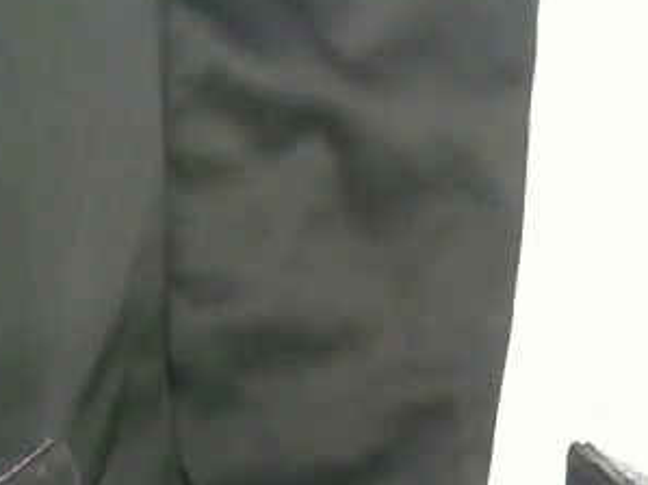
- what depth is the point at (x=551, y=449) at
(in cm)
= 24.3
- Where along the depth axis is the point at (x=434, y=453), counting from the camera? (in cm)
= 23.4
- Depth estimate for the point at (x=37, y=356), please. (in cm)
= 21.3
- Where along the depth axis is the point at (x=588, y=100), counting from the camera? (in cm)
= 24.0
